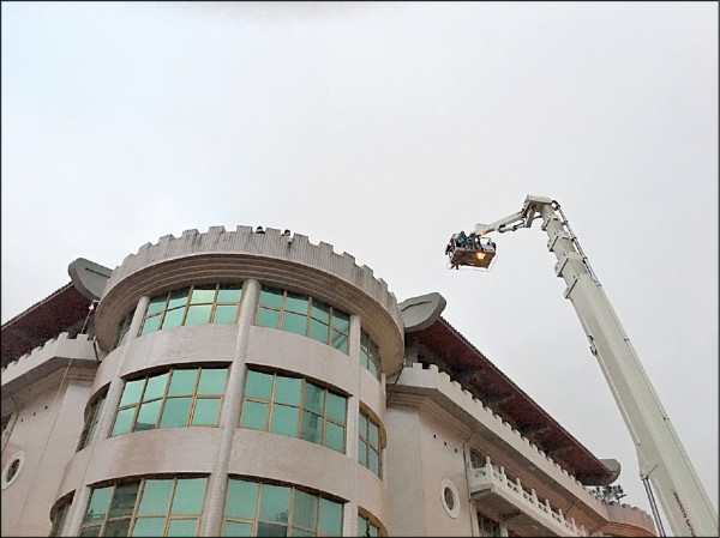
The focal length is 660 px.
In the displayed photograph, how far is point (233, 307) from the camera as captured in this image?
21.7 meters

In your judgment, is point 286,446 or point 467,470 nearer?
point 286,446

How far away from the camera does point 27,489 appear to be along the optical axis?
68.5 feet

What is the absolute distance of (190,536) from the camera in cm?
1673

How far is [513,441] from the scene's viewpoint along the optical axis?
3000 cm

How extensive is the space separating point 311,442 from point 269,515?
2.63 metres

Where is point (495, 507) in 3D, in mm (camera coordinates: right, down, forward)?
(5670, 10030, 27609)

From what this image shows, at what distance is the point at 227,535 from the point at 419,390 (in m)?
10.8

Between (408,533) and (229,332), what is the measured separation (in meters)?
8.98

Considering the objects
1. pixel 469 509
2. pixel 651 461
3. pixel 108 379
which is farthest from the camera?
pixel 469 509

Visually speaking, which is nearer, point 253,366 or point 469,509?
point 253,366

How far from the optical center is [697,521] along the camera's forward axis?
53.3 feet

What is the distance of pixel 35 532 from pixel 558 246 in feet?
63.1

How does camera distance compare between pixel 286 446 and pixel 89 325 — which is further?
pixel 89 325

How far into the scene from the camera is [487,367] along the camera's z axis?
104 ft

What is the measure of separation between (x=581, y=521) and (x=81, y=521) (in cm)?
2792

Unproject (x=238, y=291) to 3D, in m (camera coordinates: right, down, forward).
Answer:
(-4.12, 0.77, 22.23)

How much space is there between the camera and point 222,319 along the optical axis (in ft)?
70.2

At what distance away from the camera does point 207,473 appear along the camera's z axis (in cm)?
1792

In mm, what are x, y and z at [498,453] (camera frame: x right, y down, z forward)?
(6342, 8456, 30078)

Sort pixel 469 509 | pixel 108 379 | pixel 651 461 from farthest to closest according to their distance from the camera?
pixel 469 509 > pixel 108 379 > pixel 651 461

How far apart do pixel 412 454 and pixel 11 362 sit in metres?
16.2

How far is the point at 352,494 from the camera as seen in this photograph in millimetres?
19578
